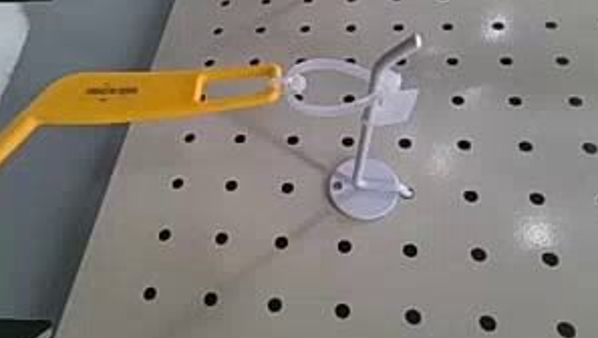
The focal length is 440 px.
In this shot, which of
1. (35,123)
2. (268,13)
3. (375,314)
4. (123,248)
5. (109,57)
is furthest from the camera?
(109,57)

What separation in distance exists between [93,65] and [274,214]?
206 millimetres

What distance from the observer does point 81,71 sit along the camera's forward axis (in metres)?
0.316

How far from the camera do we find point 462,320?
0.182m

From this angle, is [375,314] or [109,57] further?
[109,57]

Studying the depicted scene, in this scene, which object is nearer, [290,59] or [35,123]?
[35,123]

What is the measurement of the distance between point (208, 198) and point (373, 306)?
0.094 m

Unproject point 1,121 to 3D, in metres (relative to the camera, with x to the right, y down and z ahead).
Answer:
(-0.215, -0.034, 0.296)

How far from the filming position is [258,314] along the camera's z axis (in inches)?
7.38

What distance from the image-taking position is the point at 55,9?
359 millimetres

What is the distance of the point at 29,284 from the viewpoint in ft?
0.759

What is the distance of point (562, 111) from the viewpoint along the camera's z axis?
0.232 metres

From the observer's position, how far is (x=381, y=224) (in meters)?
0.206

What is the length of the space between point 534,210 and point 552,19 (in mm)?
132

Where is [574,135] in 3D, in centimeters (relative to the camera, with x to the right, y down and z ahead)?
(13.5, -1.7, 22.4)

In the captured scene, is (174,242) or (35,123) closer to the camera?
(35,123)

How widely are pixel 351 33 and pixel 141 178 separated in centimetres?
15.4

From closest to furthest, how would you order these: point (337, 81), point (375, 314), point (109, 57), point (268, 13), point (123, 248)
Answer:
point (375, 314) < point (123, 248) < point (337, 81) < point (268, 13) < point (109, 57)

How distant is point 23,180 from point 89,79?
15.1cm

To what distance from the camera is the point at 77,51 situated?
0.328m

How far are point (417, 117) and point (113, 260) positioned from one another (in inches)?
6.72

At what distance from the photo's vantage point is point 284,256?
20.0 cm

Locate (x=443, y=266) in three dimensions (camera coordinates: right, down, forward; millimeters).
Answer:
(62, 42, 194)
